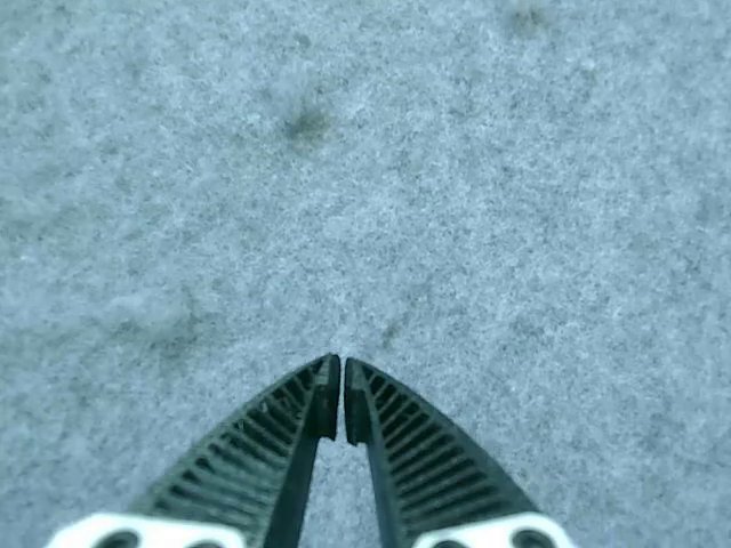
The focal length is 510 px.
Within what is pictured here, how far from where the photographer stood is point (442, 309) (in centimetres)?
16.1

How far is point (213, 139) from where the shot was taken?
0.177 m

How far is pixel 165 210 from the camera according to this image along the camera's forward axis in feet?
0.550

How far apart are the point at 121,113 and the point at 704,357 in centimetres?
20.8

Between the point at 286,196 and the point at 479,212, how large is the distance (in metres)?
0.065

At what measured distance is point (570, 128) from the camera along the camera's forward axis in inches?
7.34

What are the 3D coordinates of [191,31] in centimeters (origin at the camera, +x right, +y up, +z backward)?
(-7.0, 9.1, -19.2)

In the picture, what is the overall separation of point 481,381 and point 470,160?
77mm

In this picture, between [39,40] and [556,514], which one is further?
[39,40]

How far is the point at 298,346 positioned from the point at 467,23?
0.461 feet

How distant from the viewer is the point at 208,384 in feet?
0.493

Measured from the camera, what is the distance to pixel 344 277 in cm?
16.3

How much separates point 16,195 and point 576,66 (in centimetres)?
20.1

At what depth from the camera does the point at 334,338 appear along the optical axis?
15.7 cm

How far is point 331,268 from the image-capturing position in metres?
0.164

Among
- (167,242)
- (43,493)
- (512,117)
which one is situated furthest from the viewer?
(512,117)

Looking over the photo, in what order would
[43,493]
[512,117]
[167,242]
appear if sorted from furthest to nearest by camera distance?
[512,117] > [167,242] > [43,493]

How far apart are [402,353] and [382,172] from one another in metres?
0.063

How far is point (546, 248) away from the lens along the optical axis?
170 mm

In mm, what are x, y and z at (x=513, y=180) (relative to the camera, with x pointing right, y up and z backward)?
(47, 32, -178)

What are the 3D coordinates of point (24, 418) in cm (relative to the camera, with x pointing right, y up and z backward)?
(-10.0, -4.0, -14.5)

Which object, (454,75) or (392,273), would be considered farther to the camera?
(454,75)
